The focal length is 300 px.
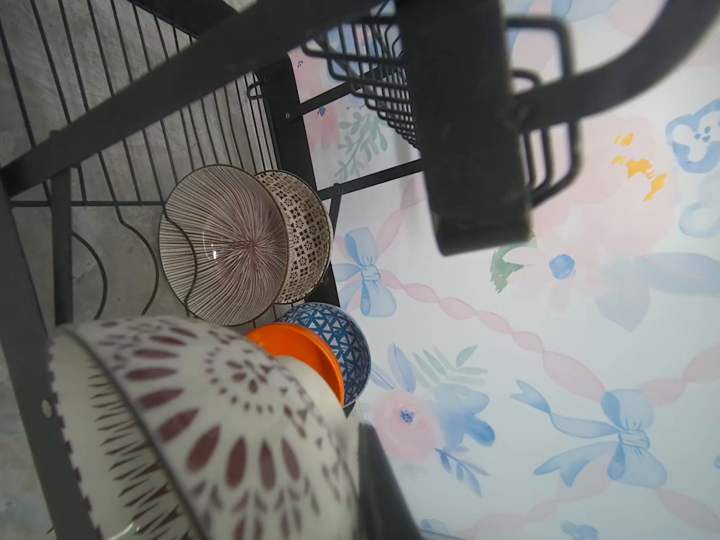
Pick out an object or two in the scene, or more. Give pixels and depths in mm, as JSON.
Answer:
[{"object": "black-and-white patterned bowl", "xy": [204, 430], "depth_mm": 46}, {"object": "pink-striped bowl", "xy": [223, 243], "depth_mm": 261}, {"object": "blue bowl", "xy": [334, 332], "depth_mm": 303}, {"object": "lattice bowl", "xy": [304, 224], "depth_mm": 269}]

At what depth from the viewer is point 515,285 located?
0.435 metres

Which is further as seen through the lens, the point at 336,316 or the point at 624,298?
the point at 624,298

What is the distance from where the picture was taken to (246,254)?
0.266m

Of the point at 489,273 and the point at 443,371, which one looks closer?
the point at 489,273

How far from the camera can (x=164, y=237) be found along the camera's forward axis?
229mm

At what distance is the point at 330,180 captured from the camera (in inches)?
18.40

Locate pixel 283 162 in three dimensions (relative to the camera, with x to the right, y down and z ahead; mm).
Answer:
(-99, -127, 373)

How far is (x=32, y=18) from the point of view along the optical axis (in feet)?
0.580

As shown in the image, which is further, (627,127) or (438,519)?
(438,519)

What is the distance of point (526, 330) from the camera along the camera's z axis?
1.467 feet

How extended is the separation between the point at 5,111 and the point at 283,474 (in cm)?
25.7

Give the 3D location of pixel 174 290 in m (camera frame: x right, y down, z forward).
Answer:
(-0.151, 0.016, 0.231)

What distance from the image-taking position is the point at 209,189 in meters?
0.232

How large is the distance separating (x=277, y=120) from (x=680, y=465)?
664 millimetres

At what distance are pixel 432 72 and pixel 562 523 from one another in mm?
679

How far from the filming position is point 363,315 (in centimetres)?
51.8

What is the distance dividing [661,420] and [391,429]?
37.0 centimetres
